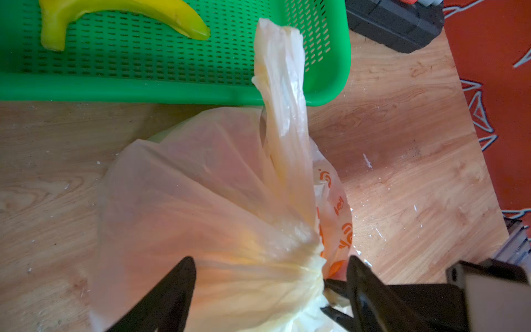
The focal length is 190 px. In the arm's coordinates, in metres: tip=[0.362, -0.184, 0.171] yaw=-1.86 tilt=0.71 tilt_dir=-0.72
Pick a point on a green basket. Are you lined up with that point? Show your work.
Green basket: at (126, 59)
Where the gripper would land if it went straight down: (226, 223)
Gap right in the picture ≈ -0.122 m
Gap up in the picture ≈ 0.176 m
Picture right, in the arm's axes = (cos(yaw), sin(yaw)) = (cos(-1.86), sin(-1.86)) = (-0.285, -0.958)
Picture up, in the arm's axes = (-sin(yaw), cos(yaw)) = (0.958, -0.285)
Move = gap right × picture right + gap up × picture up = -0.122 × (-0.285, -0.958) + 0.176 × (0.958, -0.285) = (0.203, 0.067) m
Goal = tip + move = (0.362, -0.184) + (0.203, 0.067) = (0.565, -0.117) m
Distance to move = √(0.203² + 0.067²) = 0.214 m
Lined up (within 0.02 m)? 0.214 ≥ 0.02, so no
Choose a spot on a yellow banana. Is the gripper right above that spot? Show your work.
Yellow banana: at (174, 13)
Where the gripper would land if it went straight down: (226, 223)
Gap right in the picture ≈ -0.072 m
Gap up in the picture ≈ 0.223 m
Picture right, in the arm's axes = (cos(yaw), sin(yaw)) = (cos(-1.86), sin(-1.86)) = (-0.285, -0.958)
Picture up, in the arm's axes = (-sin(yaw), cos(yaw)) = (0.958, -0.285)
Move = gap right × picture right + gap up × picture up = -0.072 × (-0.285, -0.958) + 0.223 × (0.958, -0.285) = (0.234, 0.005) m
Goal = tip + move = (0.362, -0.184) + (0.234, 0.005) = (0.596, -0.179) m
Distance to move = √(0.234² + 0.005²) = 0.234 m
Lined up (within 0.02 m)? 0.234 ≥ 0.02, so no
